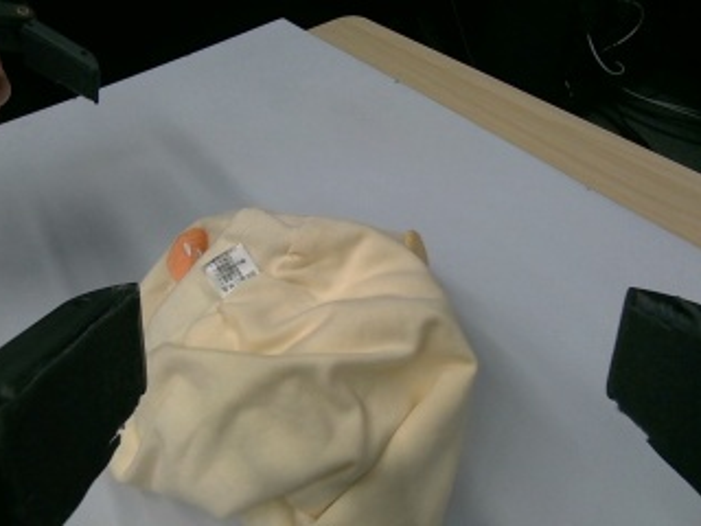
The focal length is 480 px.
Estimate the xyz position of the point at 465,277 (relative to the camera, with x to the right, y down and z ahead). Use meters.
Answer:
(0.068, 0.008, 0.286)

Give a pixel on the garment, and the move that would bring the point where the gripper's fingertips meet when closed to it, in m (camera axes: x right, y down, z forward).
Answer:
(312, 373), offset (-0.016, 0.031, 0.047)

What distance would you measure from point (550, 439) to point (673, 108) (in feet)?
5.214

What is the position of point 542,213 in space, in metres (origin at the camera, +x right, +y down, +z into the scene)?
(0.125, -0.032, 0.317)

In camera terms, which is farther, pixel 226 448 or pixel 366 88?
pixel 366 88

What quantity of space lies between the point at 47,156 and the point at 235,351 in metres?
0.349

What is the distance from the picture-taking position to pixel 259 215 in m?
0.206

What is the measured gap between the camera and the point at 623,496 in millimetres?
205

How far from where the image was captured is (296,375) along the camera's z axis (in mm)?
159

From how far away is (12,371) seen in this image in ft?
0.184

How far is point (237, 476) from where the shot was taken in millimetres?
161

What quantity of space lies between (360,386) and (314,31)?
0.516 meters

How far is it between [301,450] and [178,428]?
0.153 feet

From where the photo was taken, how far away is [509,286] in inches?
11.05

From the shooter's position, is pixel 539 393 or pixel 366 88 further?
pixel 366 88

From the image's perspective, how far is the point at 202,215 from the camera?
33.7 centimetres

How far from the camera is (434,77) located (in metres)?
0.481

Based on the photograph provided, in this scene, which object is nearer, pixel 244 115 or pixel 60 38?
pixel 60 38
